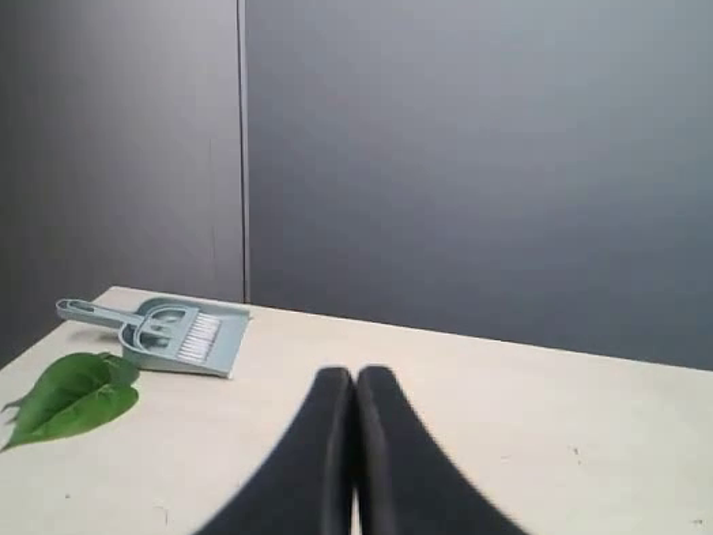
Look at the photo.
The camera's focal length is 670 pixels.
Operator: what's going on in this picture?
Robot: a dark gripper points over a pale tabletop that has a green leaf and a grey-blue dustpan with a small brush on its left side, with grey panels behind.
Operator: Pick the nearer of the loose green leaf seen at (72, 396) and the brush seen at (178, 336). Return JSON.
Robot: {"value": "loose green leaf"}
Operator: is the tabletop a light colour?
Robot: yes, the tabletop is a pale cream colour.
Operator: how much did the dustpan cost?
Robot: i can't tell what it cost from a photo.
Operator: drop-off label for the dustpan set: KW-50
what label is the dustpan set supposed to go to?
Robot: it's supposed to go to KW-50.
